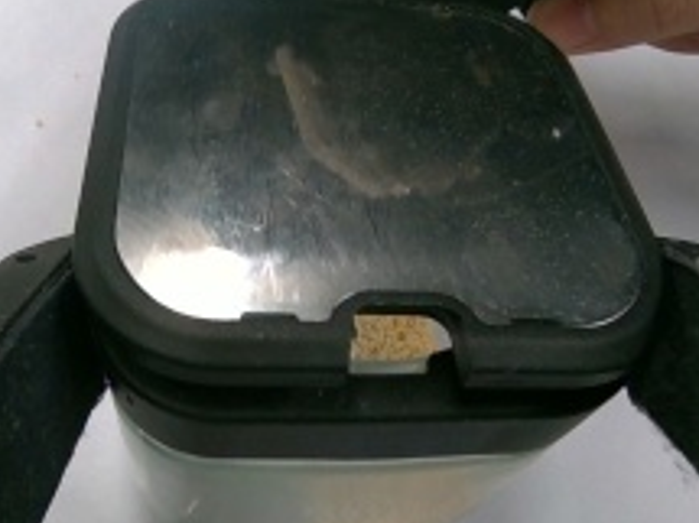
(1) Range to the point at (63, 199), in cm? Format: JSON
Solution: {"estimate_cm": 19.1}
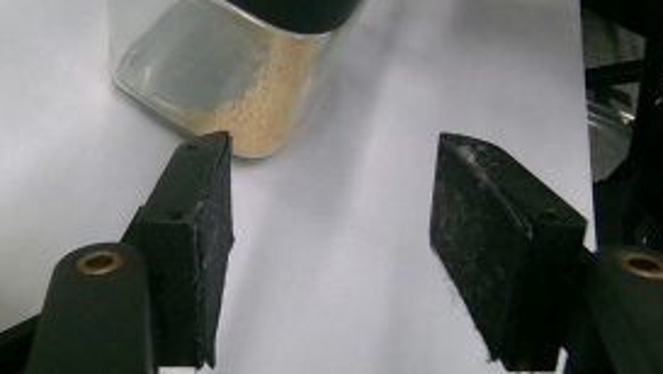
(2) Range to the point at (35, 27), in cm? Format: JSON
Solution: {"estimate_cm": 18.6}
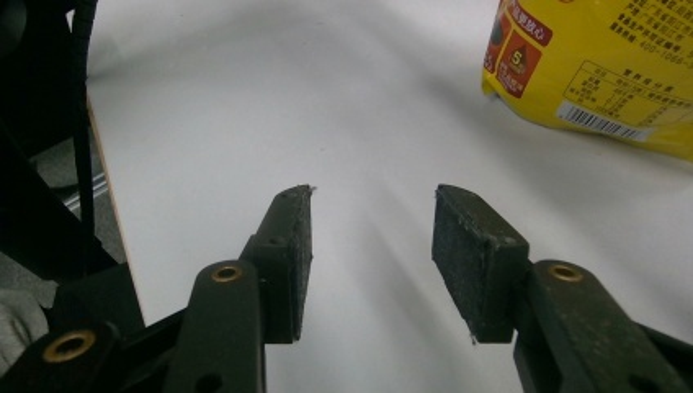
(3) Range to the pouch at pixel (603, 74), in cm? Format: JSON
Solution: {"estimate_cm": 11.9}
